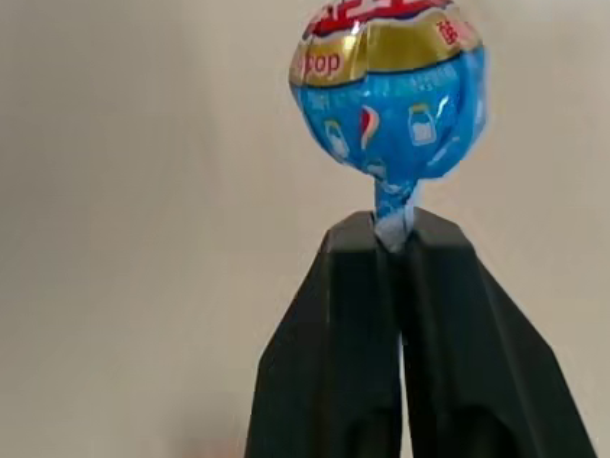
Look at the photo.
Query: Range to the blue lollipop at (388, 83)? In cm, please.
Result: 7.8 cm.
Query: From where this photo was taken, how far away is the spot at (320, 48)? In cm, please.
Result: 8.3 cm.
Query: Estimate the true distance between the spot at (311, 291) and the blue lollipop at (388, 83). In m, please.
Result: 0.030 m.
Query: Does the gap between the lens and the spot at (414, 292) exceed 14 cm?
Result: No.
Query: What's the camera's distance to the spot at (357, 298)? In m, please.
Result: 0.072 m.
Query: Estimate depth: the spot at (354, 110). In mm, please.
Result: 79 mm.
